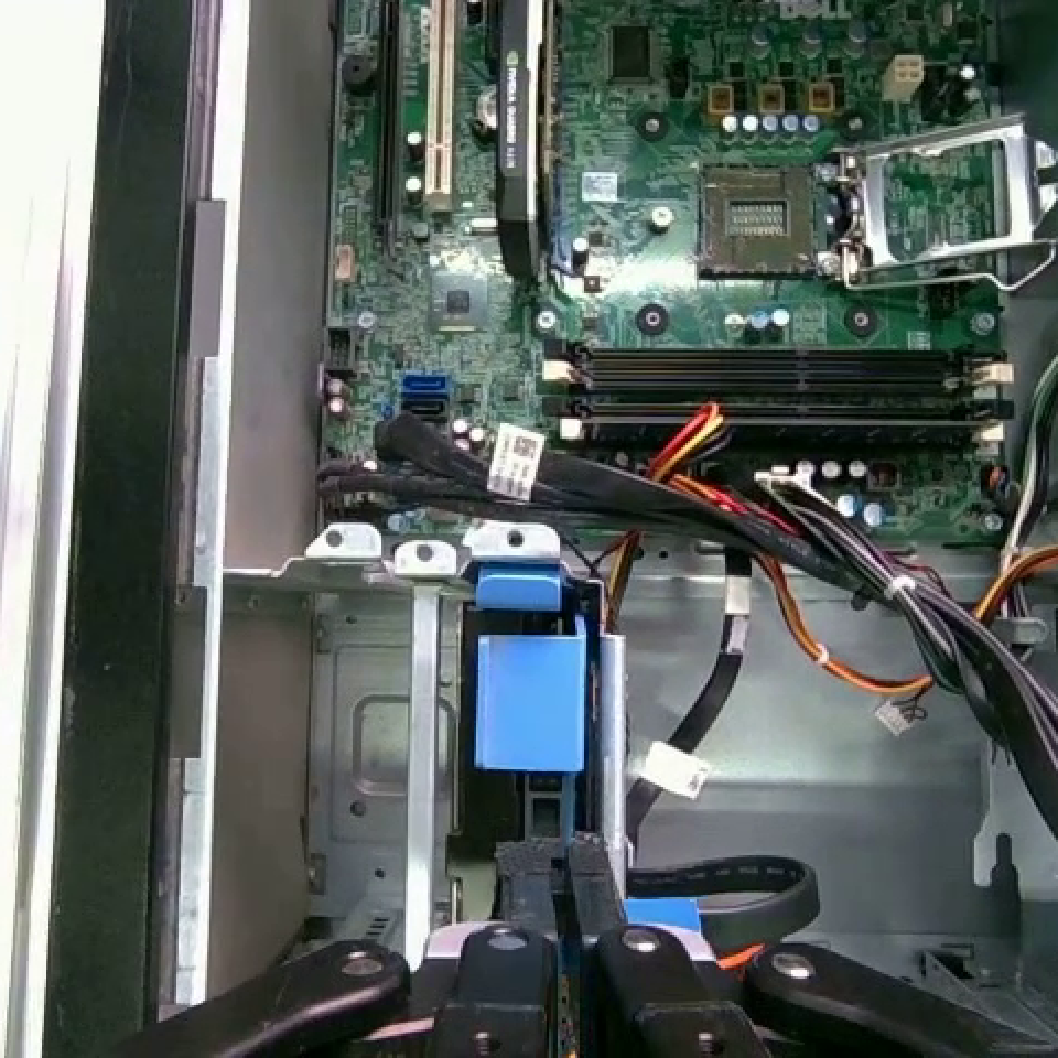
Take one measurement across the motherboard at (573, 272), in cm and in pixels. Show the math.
Actual size: about 22.4 cm
Endpoints: (331, 272), (957, 272)
Apparent size = 957 - 331 = 626 px
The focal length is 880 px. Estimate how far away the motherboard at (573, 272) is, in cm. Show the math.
Depth = focal length * actual size / apparent size = 880 * 22.4 / 626 = 31.5 cm
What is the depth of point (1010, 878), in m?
0.256
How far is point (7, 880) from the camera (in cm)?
33.1
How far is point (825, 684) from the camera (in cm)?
32.0
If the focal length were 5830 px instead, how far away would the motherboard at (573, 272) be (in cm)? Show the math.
Depth = focal length * actual size / apparent size = 5830 * 22.4 / 626 = 208.6 cm
